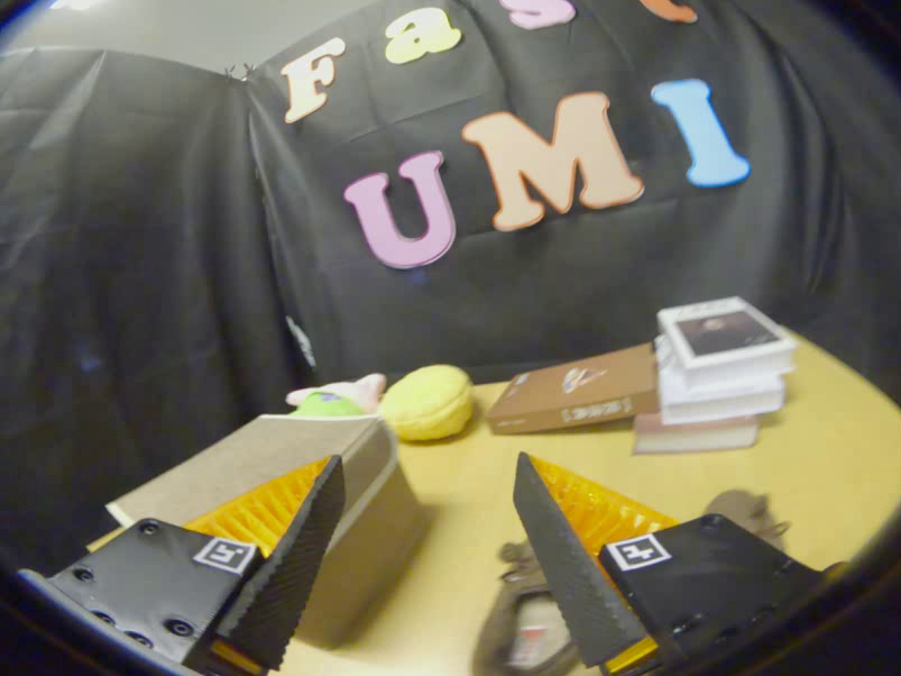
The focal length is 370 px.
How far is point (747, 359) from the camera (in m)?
0.342
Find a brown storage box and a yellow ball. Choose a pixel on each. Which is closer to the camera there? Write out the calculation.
Brown storage box: pixel (592, 390), depth ≈ 49.1 cm
Yellow ball: pixel (428, 398), depth ≈ 56.5 cm
Depths: 49.1 < 56.5
Answer: brown storage box
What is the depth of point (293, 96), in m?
0.956
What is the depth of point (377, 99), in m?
0.856
